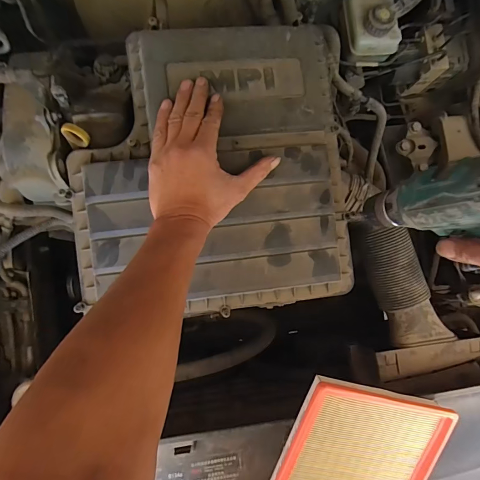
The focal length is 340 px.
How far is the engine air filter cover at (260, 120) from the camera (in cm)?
42.7
